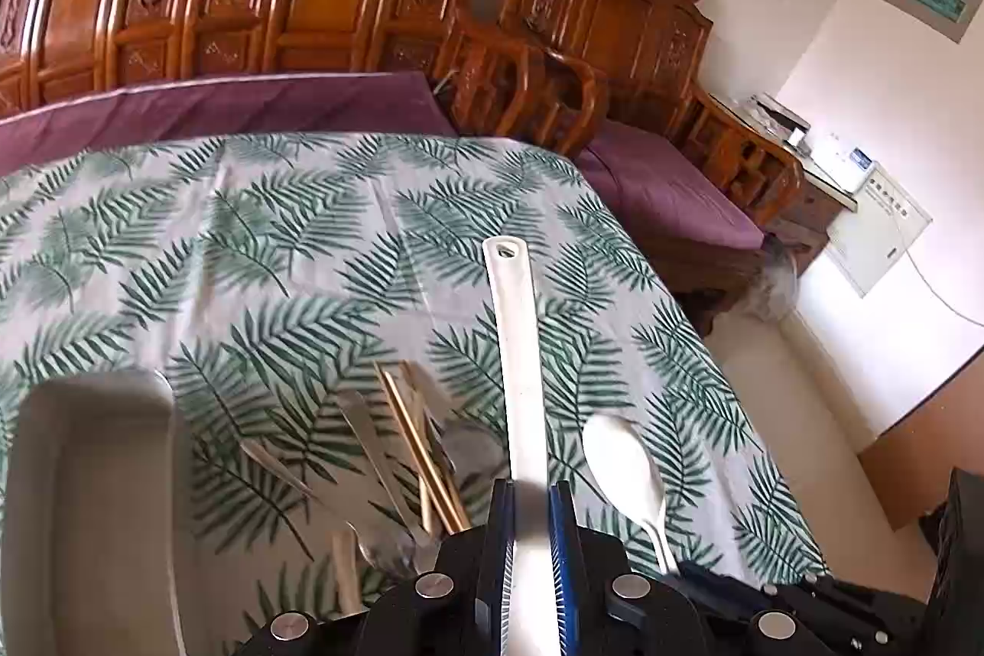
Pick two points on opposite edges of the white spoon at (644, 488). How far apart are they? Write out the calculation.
Physical span ~ 2.5 cm
Edge pixels: (614, 506), (661, 479)
Span in the image = sqrt((661 - 614)**2 + (506 - 479)**2) = 54 px
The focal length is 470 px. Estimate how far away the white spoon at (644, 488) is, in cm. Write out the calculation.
Depth = focal length * physical span / span in the image = 470 * 2.5 / 54 = 21.8 cm
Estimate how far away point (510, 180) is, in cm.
57.1
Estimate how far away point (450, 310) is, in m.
0.392
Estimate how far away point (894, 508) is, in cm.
126.0
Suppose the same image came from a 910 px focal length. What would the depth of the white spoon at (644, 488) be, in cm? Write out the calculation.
Depth = focal length * physical span / span in the image = 910 * 2.5 / 54 = 42.1 cm
